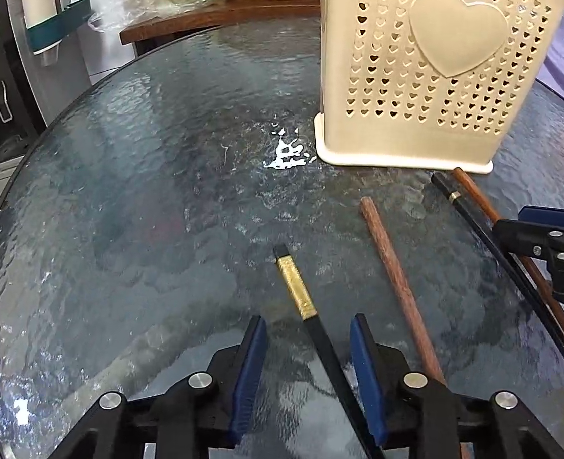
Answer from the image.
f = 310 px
Q: How far is pixel column 477, row 112 from where the picture was taken? [meters]
A: 0.151
Q: Based on this photo, what's the distance between pixel column 192, row 43 and pixel column 343, row 133? [meters]
A: 0.354
Q: Give the depth of pixel column 193, row 79 relative to the camera. [meters]
A: 0.297
Q: How much more distant than pixel column 206, row 275 is pixel column 553, row 124? [meters]
A: 0.104
